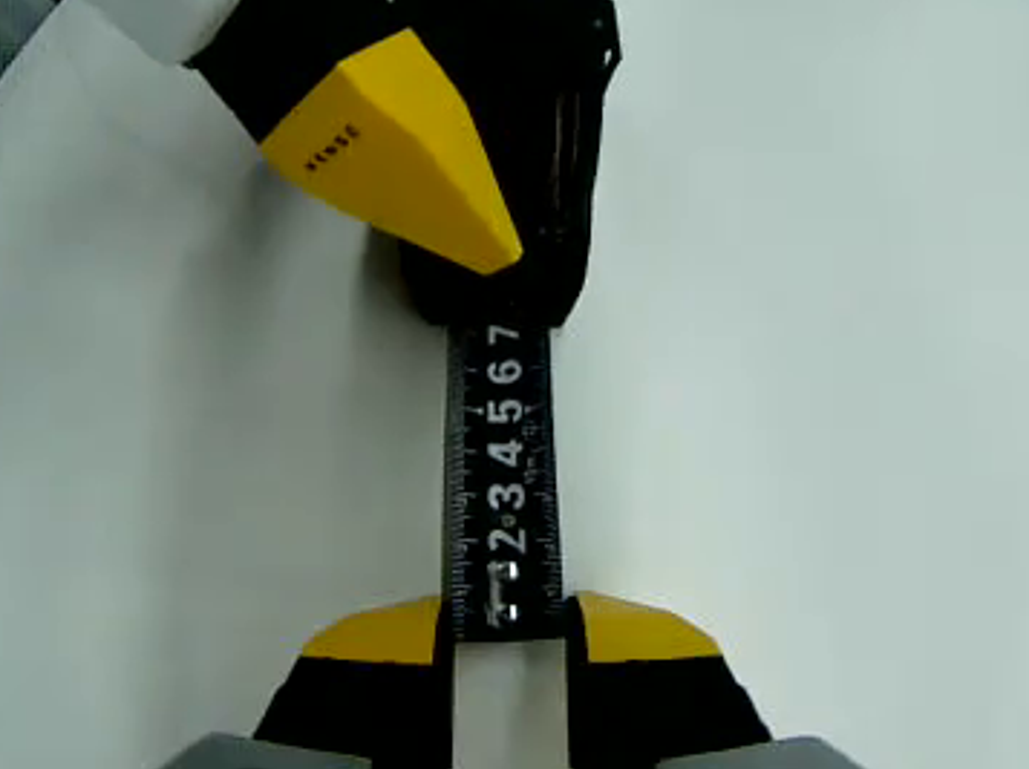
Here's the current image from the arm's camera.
| the tape measure at [505, 594] width across | 0.023 m. |
| the tape measure at [505, 594] camera range | 0.111 m. |
